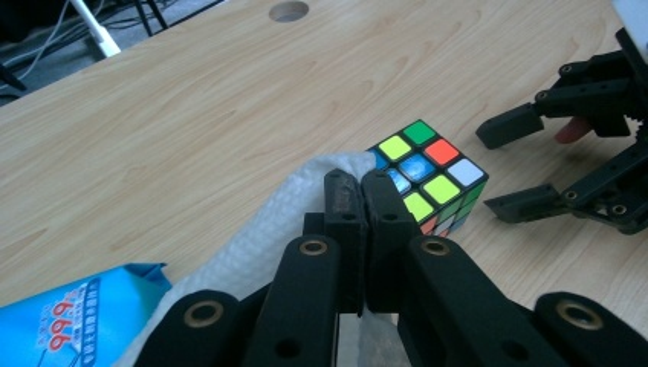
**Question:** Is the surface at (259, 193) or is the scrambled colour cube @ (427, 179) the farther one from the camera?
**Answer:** the surface at (259, 193)

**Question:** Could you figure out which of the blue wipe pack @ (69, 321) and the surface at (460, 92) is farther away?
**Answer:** the surface at (460, 92)

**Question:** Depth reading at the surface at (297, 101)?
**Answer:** 30.9 cm

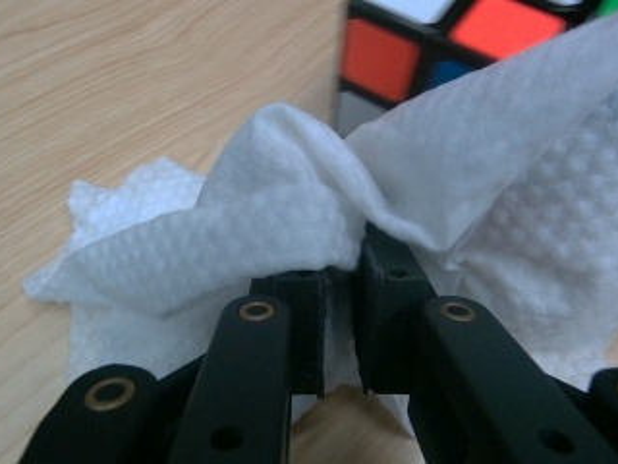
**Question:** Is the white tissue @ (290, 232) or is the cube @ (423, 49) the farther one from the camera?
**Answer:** the cube

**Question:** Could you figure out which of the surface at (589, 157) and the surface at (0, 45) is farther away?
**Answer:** the surface at (0, 45)

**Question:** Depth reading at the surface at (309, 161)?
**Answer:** 6.5 cm

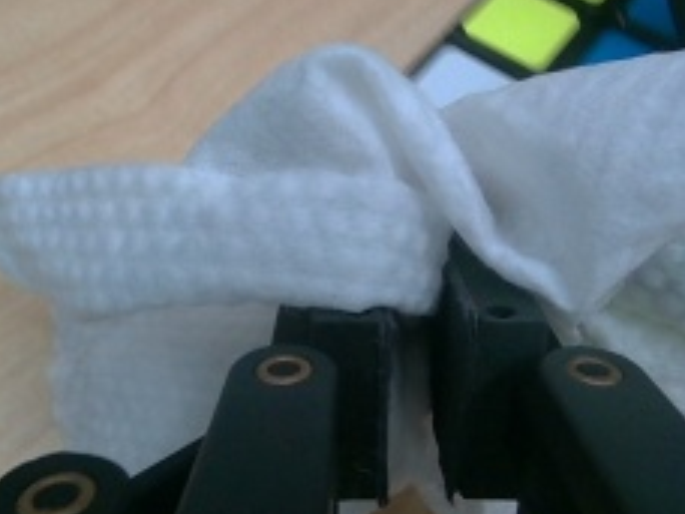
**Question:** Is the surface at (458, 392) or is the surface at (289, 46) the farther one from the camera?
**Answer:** the surface at (289, 46)

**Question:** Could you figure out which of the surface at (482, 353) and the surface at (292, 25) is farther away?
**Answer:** the surface at (292, 25)

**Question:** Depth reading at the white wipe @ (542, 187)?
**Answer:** 6.5 cm

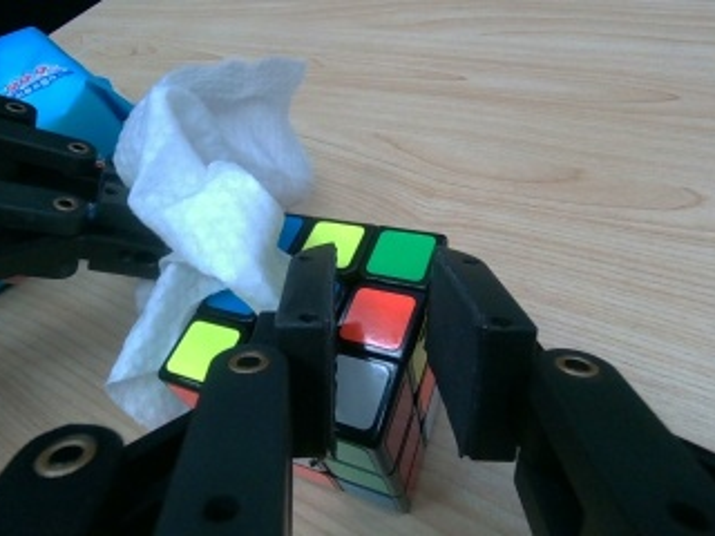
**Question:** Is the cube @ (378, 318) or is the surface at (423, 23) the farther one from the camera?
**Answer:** the surface at (423, 23)

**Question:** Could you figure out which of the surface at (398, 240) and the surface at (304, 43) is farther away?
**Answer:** the surface at (304, 43)

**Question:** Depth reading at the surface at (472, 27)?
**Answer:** 29.7 cm

